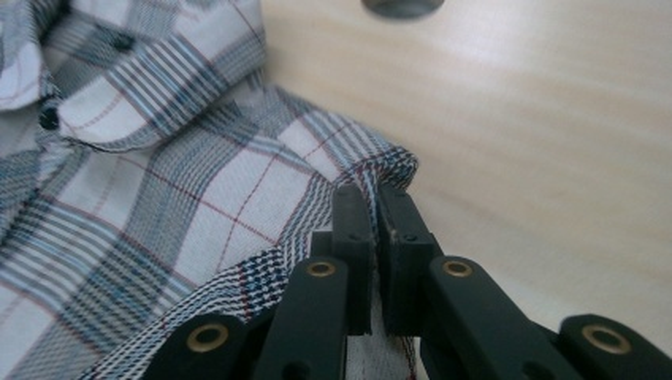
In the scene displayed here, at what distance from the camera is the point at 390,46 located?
0.189 m

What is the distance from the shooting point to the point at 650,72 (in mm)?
162

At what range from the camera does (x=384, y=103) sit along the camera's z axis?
0.562 ft

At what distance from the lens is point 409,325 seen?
0.078m

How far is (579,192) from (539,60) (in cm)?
7.5

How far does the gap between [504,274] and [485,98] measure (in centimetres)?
8.5

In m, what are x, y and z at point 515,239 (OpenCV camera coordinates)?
(0.070, 0.019, 0.133)

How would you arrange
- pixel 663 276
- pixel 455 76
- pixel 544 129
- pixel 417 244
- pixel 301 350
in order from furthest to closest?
pixel 455 76, pixel 544 129, pixel 663 276, pixel 417 244, pixel 301 350

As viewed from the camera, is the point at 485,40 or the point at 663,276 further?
the point at 485,40

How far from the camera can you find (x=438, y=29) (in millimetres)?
193

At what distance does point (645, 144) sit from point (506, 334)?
14.7 centimetres

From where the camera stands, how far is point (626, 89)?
0.159m

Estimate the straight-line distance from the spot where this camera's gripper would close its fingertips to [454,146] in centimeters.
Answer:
6.7

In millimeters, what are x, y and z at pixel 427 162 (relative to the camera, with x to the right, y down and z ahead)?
(41, -13, 153)

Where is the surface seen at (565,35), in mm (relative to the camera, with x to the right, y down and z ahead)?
(120, -81, 178)

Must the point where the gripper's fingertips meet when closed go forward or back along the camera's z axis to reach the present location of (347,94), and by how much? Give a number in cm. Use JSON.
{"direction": "forward", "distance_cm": 6.4}

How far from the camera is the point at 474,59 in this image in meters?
0.179

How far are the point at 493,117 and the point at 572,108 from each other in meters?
0.036

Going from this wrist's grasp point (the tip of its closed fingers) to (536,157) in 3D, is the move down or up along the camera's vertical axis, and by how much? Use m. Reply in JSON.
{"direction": "up", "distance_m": 0.021}

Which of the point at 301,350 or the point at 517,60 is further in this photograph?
the point at 517,60

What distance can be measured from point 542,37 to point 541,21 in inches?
0.51

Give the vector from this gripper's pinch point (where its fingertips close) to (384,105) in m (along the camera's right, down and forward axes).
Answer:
(0.015, -0.049, 0.059)

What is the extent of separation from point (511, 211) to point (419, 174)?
3.9 cm

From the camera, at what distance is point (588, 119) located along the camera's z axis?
0.154 metres

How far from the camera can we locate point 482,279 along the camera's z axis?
0.066m

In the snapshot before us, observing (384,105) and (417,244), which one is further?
(384,105)

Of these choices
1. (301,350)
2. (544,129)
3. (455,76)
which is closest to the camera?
(301,350)
